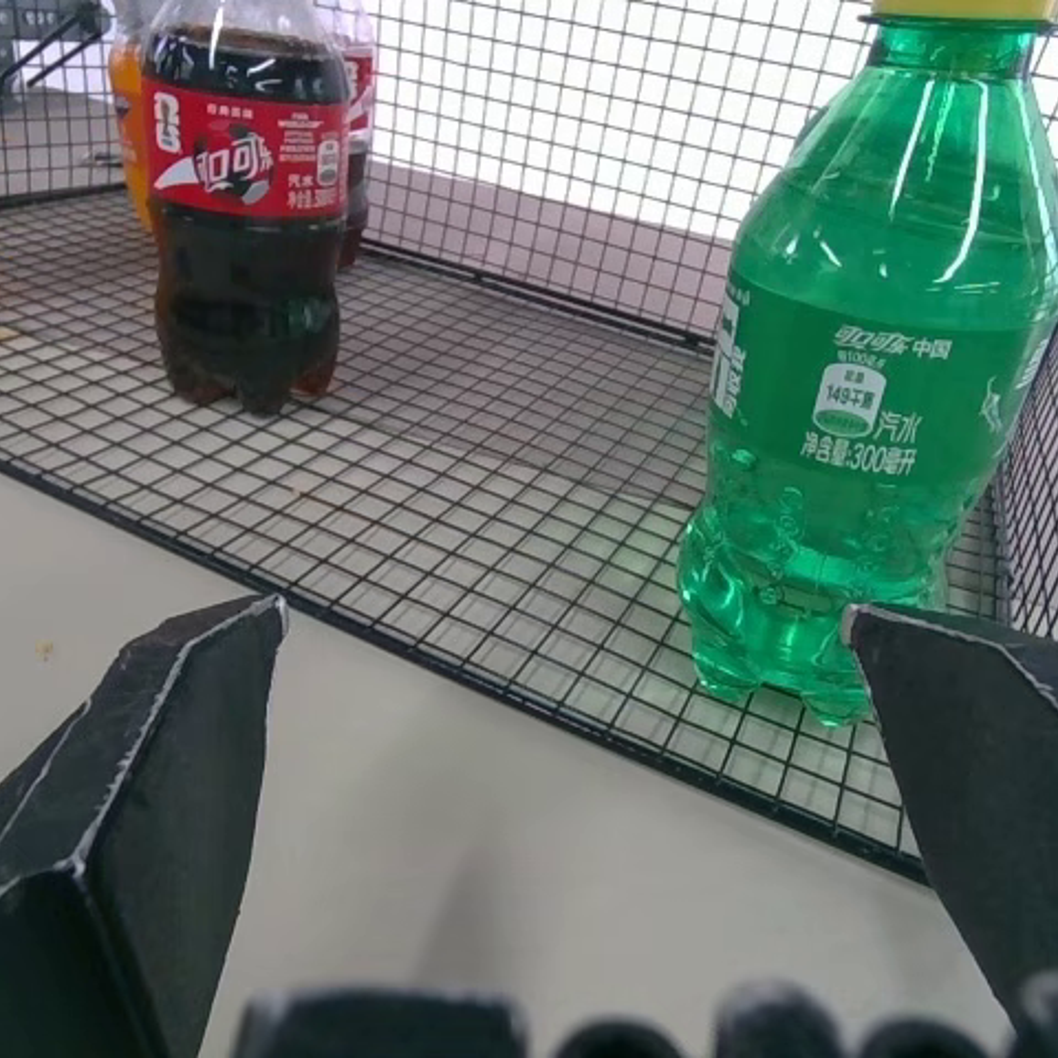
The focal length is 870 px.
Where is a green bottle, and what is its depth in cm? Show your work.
Position in the image: (884, 375)
Endpoints: (722, 306), (1029, 385)
Size in pixels = √((1029 - 722)² + (385 - 306)²) = 317 px
True size ≈ 5.9 cm
Depth = focal length · true size / size in pixels = 870 · 5.9 / 317 = 16.2 cm
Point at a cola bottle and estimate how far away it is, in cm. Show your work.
Position in the image: (250, 212)
Endpoints: (155, 208), (342, 208)
Size in pixels = 342 - 155 = 187 px
True size ≈ 5.9 cm
Depth = focal length · true size / size in pixels = 870 · 5.9 / 187 = 27.4 cm
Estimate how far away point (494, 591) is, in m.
0.23
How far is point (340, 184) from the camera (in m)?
0.29
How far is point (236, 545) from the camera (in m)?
0.23
